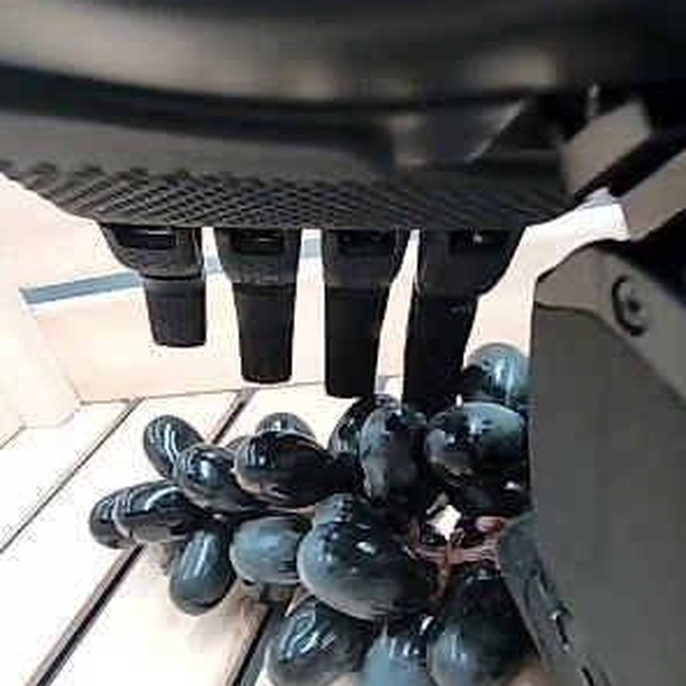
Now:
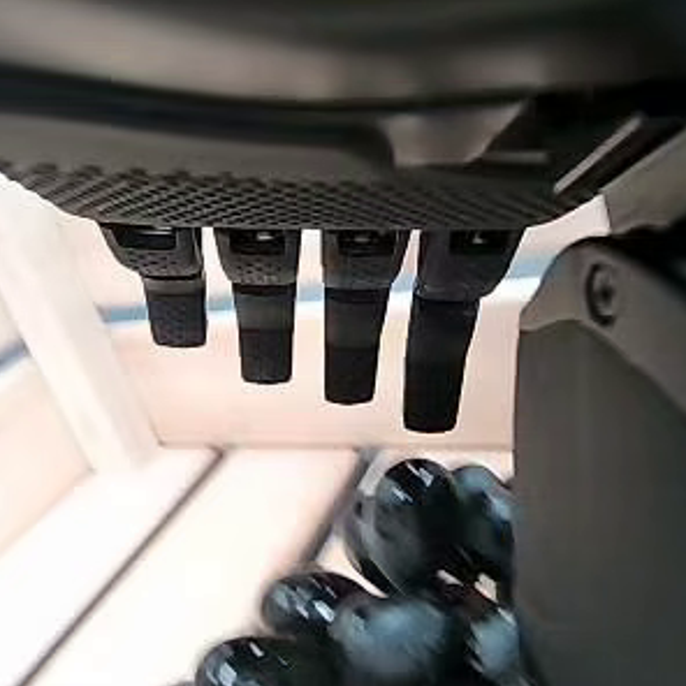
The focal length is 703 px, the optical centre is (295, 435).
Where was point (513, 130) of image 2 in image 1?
on the gripper
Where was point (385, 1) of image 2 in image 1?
on the gripper
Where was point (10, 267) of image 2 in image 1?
out of view
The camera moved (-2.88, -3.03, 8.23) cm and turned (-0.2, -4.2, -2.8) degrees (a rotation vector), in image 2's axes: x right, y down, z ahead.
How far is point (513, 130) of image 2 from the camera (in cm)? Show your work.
Match in image 1: it moves with the camera, so can't triangulate
Depth ≈ 6.1 cm
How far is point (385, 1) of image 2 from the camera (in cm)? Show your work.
Match in image 1: it moves with the camera, so can't triangulate
Depth ≈ 4.5 cm
